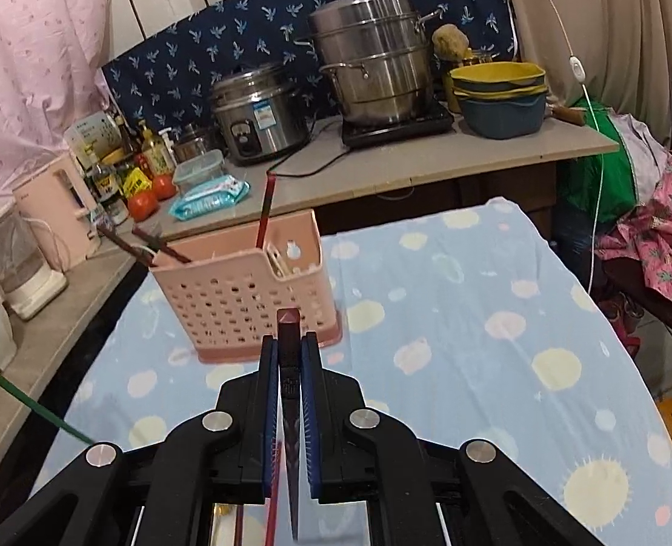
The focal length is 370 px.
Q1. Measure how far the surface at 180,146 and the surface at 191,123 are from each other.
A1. ~9.3 centimetres

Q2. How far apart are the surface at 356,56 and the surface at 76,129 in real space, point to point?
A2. ~94.7 centimetres

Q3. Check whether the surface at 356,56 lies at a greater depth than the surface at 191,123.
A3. No

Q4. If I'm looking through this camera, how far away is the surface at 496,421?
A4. ~29.9 centimetres

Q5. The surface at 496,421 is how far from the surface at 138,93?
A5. ~144.9 centimetres

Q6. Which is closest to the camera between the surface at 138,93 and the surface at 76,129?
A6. The surface at 76,129

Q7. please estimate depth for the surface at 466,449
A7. ~6.9 centimetres

